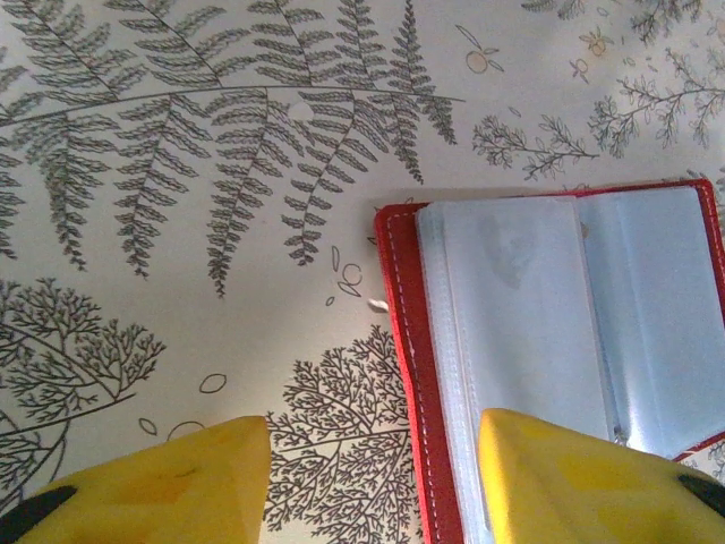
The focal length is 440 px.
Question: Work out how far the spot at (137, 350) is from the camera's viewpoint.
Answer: 10.0 centimeters.

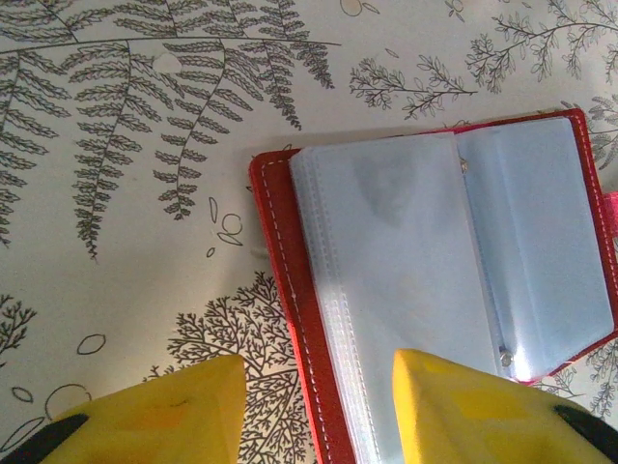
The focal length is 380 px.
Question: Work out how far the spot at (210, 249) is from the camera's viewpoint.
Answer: 10.3 centimeters.

